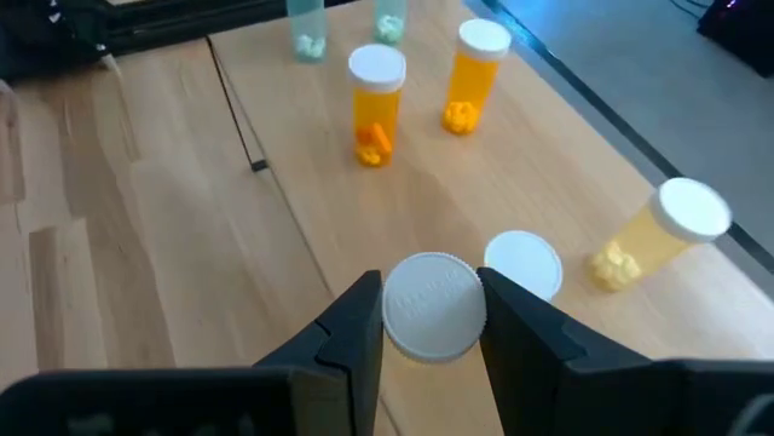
In pixel coordinates with the origin at the top-left and y increasing downward, which has the larger y value: the white-capped yellow bottle at pixel 683,218 or the white cap at pixel 433,304? -> The white cap
Which direction, right or left, is a sideways-moving arm going if it passes over the white-capped yellow bottle at pixel 683,218 before the white cap at pixel 433,304? -> Left
Sorting the image centre and the white-capped yellow bottle at pixel 683,218 by x ascending, which comes first, the centre or the object? -> The centre
